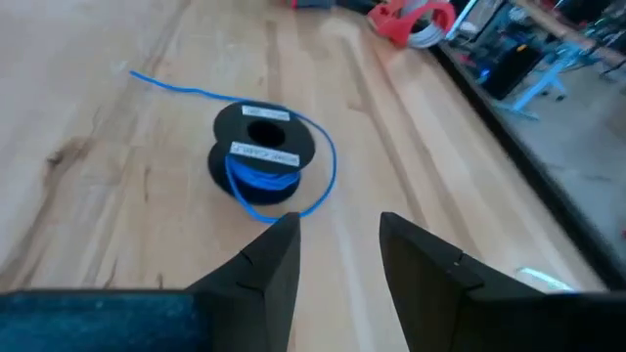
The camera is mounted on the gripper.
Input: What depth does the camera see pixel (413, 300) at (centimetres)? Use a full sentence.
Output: From the look of it, pixel (413, 300) is 7.8 centimetres from the camera.
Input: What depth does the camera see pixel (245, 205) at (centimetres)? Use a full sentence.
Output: From the look of it, pixel (245, 205) is 20.4 centimetres from the camera.
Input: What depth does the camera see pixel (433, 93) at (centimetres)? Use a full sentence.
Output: From the look of it, pixel (433, 93) is 46.8 centimetres from the camera.
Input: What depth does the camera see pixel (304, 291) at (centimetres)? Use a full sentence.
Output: From the look of it, pixel (304, 291) is 18.2 centimetres from the camera.
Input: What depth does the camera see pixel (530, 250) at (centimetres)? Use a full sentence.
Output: From the look of it, pixel (530, 250) is 29.8 centimetres from the camera.
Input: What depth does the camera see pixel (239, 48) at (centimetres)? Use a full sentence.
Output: From the look of it, pixel (239, 48) is 33.6 centimetres from the camera.
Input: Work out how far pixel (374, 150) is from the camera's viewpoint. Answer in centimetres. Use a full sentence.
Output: Along the camera's viewing axis, pixel (374, 150) is 30.4 centimetres out.
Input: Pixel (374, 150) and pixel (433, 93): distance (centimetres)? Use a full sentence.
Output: In the real scene, pixel (374, 150) and pixel (433, 93) are separated by 22.6 centimetres, point to point.
